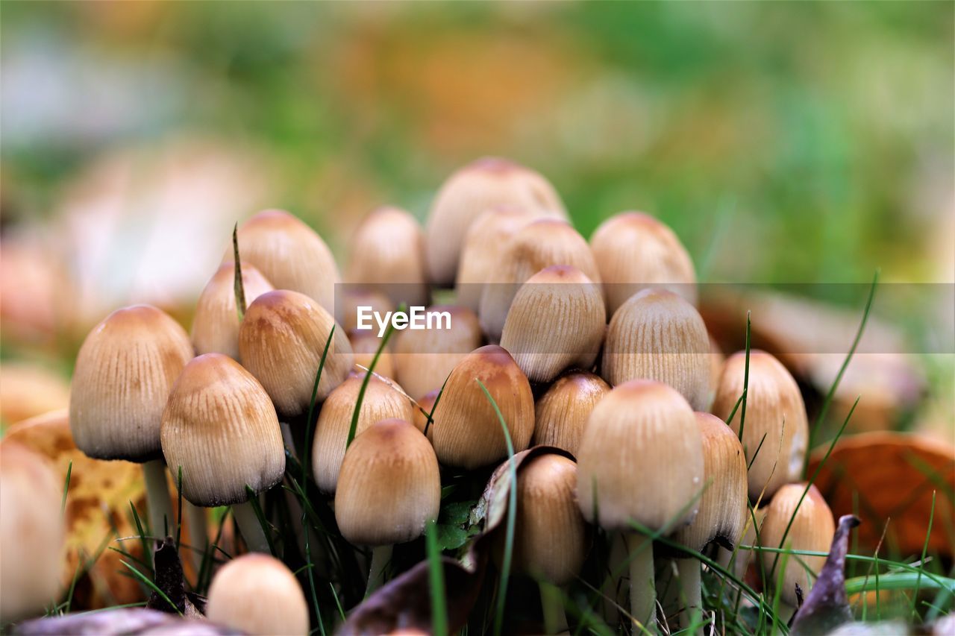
<question>Can the hand, opened 0.9 centimetres, get around the mushroom near (640, 473)? Reply YES or NO.</question>
<answer>NO.</answer>
<question>What distance separates the mushroom near (640, 473) from the mushroom stem near (642, 581)? Reply in plain English.</question>
<answer>approx 3.2 centimetres</answer>
<question>how wide the mushroom stem near (642, 581) is? Reply in plain English.</question>
<answer>My estimate is 0.4 centimetres.</answer>
<question>How wide is the tall mushroom near (129, 394) from the gripper's point of view? Reply in plain English.</question>
<answer>1.9 centimetres, roughly.</answer>
<question>How far does the mushroom stem near (642, 581) lie from the point of view of this shot? Reply in plain English.</question>
<answer>I'd estimate 26.3 centimetres.</answer>
